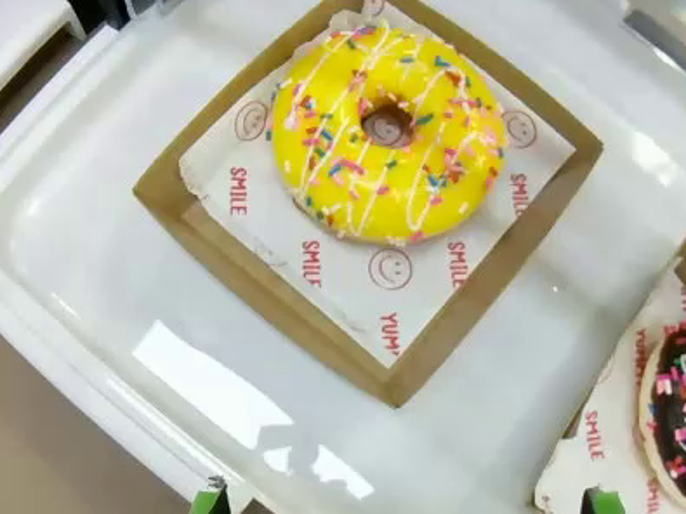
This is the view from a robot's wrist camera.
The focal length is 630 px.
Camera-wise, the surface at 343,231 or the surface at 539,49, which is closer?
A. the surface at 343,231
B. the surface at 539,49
A
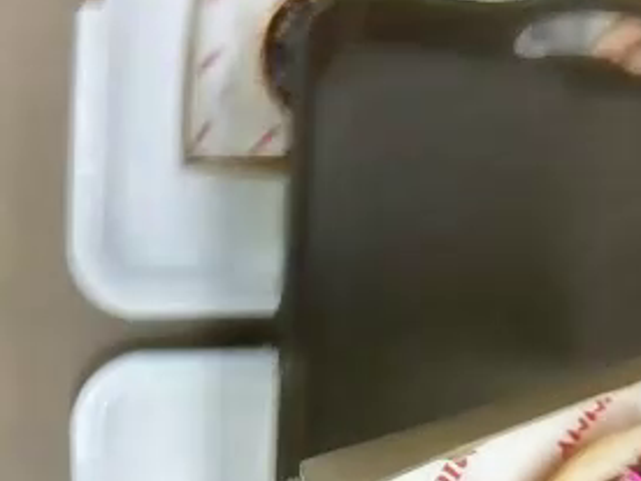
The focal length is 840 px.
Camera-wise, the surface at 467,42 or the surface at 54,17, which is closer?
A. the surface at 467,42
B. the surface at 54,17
A
